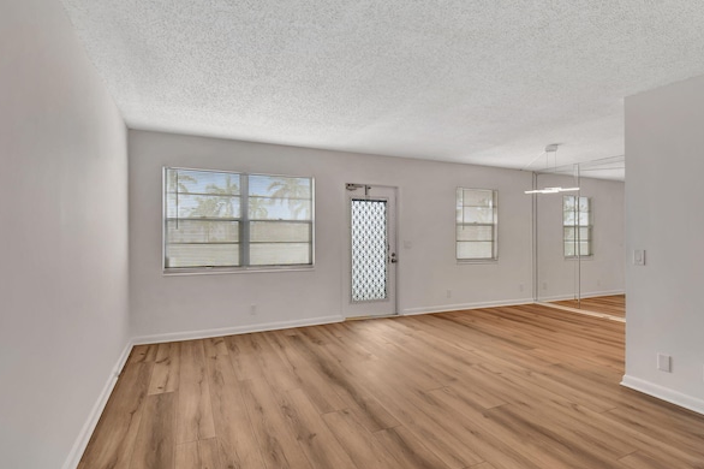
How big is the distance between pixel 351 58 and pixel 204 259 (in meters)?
3.20

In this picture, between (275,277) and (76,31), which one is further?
(275,277)

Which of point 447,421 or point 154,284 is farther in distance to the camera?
point 154,284

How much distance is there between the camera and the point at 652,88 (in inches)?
112

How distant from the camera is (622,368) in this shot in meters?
3.38

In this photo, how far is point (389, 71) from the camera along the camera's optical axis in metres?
2.56

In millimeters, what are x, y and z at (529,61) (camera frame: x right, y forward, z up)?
(1261, 2415, 1231)

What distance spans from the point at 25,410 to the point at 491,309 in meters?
6.15

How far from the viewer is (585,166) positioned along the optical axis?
585 cm

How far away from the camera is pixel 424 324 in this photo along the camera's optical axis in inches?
201

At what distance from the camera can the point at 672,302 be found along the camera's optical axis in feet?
8.98

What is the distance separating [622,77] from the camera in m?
2.66

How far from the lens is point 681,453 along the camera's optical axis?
206cm

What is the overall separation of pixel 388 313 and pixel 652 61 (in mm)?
4347

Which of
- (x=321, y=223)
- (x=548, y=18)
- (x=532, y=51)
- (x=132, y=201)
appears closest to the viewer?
(x=548, y=18)

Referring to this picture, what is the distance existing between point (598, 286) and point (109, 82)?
321 inches

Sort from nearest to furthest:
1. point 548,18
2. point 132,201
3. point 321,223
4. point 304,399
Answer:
point 548,18
point 304,399
point 132,201
point 321,223

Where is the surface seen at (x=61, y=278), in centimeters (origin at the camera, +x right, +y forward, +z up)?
(-152, 176, -23)

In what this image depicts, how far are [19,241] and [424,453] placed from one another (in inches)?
89.3

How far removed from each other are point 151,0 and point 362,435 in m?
2.81

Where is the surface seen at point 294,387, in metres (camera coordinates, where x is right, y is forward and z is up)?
(-0.49, 2.92, -1.31)

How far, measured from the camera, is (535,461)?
6.50 feet
